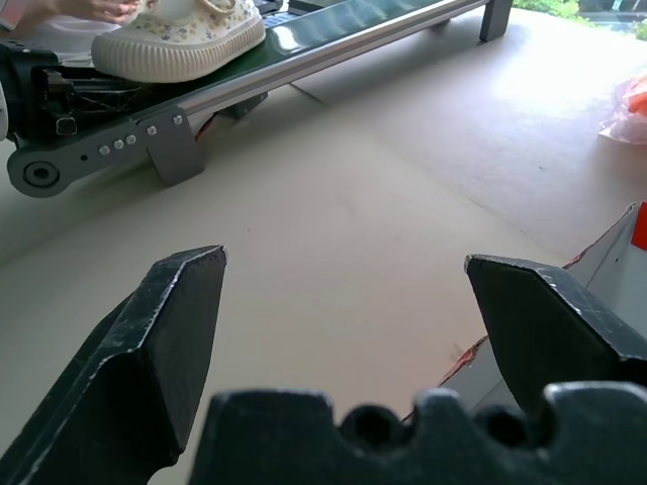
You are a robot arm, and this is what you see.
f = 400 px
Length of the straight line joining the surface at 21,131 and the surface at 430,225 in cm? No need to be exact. Around 28 cm.
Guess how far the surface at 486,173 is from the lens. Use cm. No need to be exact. It's roughly 31 cm from the lens.
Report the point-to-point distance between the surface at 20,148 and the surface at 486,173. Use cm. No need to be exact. Best guess: 33 cm.
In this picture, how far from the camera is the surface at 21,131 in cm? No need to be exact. The surface at 21,131 sits about 26 cm away.
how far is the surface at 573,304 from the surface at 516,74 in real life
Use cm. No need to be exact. My estimate is 43 cm.
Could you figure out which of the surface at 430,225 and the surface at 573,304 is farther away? My answer is the surface at 430,225.
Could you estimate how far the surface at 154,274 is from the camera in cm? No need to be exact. Maybe 7 cm.
